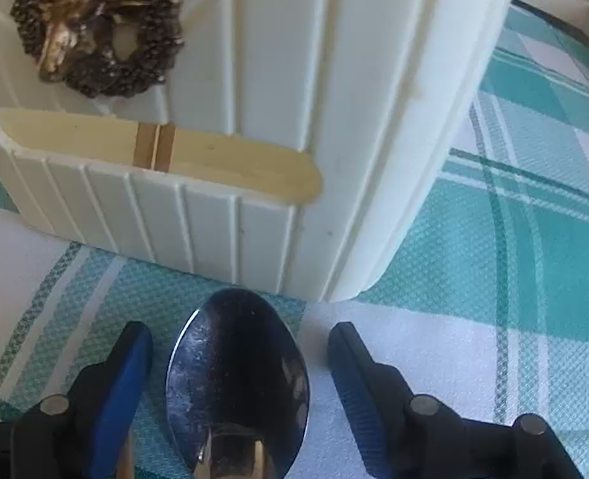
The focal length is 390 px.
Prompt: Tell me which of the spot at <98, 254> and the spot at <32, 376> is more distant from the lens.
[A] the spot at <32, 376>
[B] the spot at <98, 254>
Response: [B] the spot at <98, 254>

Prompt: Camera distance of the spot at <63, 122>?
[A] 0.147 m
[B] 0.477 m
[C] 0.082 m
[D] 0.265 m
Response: [C] 0.082 m

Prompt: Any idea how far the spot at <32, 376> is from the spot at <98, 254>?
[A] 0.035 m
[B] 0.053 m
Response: [B] 0.053 m

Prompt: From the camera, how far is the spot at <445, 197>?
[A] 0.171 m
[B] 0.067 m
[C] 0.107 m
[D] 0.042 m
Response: [A] 0.171 m

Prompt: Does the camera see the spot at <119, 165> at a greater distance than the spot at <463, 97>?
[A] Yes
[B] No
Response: [A] Yes

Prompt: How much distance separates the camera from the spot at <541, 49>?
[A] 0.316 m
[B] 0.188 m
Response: [A] 0.316 m

